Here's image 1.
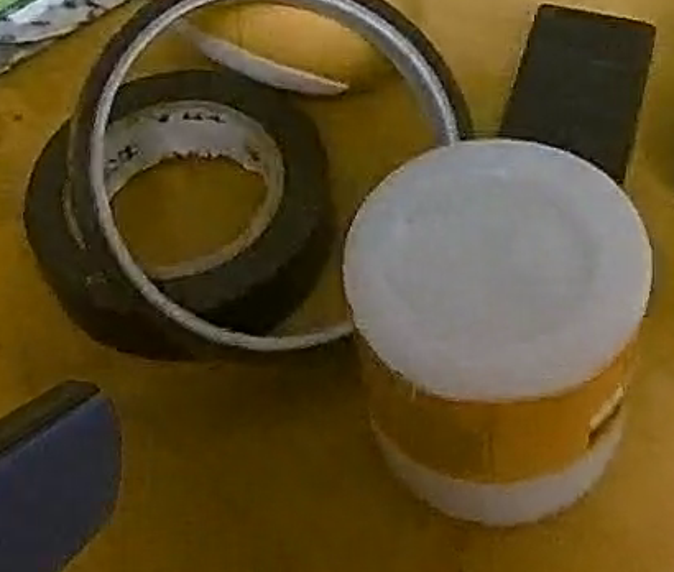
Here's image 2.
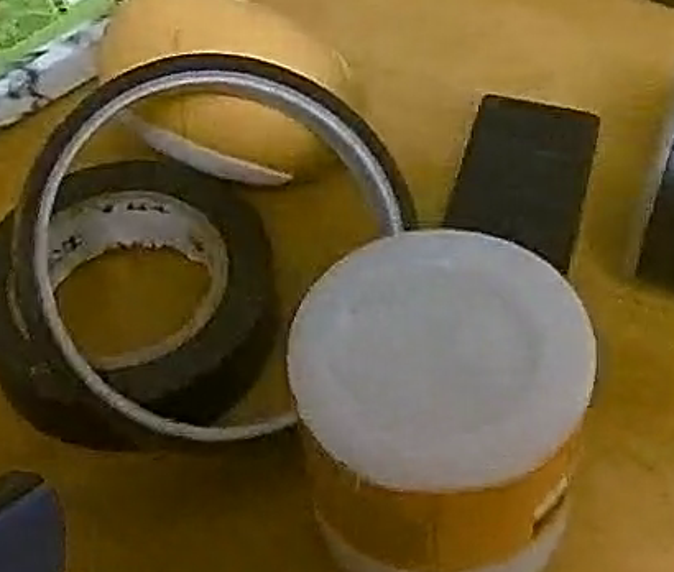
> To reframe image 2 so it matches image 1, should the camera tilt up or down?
down
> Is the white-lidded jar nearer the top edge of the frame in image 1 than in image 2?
yes
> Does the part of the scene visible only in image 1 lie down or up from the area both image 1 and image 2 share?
down
